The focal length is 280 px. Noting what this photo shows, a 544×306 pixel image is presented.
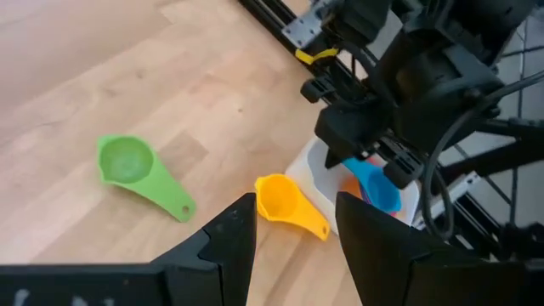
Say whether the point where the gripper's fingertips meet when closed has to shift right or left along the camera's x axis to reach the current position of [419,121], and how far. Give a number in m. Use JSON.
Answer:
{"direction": "right", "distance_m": 0.109}

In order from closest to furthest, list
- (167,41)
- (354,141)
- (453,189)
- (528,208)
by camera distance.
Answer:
(354,141)
(167,41)
(453,189)
(528,208)

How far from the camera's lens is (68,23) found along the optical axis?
37.3cm

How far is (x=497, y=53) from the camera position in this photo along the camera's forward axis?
247 mm

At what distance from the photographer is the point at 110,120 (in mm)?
353

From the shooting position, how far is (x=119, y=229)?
315mm

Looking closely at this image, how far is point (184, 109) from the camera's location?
406mm

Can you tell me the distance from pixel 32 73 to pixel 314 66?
0.442 metres

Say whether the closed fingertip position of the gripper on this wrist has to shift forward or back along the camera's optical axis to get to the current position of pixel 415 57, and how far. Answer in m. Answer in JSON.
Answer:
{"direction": "forward", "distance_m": 0.134}

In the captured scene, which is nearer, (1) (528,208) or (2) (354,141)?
(2) (354,141)

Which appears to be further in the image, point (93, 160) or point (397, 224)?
point (93, 160)

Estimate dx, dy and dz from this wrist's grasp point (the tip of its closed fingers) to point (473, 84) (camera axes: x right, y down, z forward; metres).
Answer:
(0.139, -0.072, 0.095)

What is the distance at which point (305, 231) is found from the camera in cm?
42.4

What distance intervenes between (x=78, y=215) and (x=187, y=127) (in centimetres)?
17.0

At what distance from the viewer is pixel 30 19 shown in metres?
0.352

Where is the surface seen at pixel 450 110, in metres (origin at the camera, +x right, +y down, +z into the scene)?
(0.139, -0.035, 0.214)

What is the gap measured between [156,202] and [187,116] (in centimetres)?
13.9

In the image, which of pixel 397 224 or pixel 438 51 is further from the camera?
pixel 438 51

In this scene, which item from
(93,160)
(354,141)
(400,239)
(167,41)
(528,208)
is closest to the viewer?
(400,239)

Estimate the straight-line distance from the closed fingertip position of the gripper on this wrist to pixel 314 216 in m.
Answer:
0.310

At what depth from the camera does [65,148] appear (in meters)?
0.320

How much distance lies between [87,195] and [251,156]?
217 millimetres

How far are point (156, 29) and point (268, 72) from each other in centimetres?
19.5

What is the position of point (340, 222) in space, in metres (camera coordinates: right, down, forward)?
(0.024, 0.024, 0.101)

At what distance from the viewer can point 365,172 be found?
1.423 feet

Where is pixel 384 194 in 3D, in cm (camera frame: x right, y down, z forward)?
(17.8, 6.2, 44.4)

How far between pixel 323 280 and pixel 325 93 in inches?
10.72
